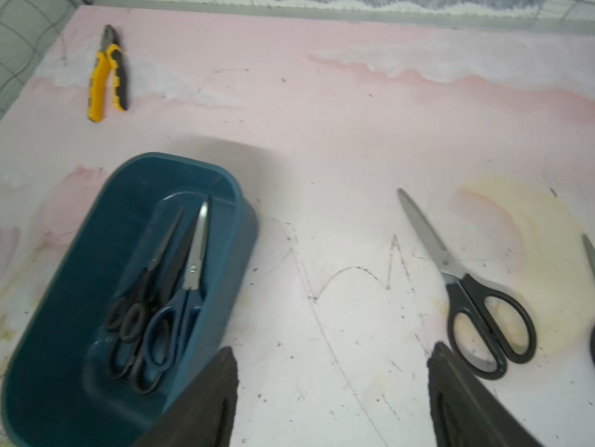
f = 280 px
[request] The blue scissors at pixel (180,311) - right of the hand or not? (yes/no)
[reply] no
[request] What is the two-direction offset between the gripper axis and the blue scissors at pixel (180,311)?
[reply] left by 6.0 inches, down by 5.1 inches
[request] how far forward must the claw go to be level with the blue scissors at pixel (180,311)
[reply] 5.6 inches
